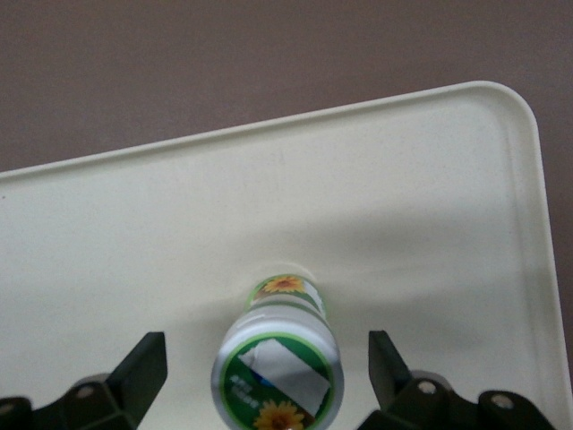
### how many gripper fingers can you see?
two

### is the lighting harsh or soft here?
soft, with faint blurry shadows

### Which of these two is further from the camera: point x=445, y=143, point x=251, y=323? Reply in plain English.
Between point x=445, y=143 and point x=251, y=323, the greater distance from the camera belongs to point x=445, y=143.

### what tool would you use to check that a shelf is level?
a spirit level

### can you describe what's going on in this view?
a white container with a green and white lid showing a yellow-orange flower stands on an off-white tray with a raised rim. two black gripper fingers reach in from the bottom, one on either side of it. the surface beyond the tray is a plain brownish colour.

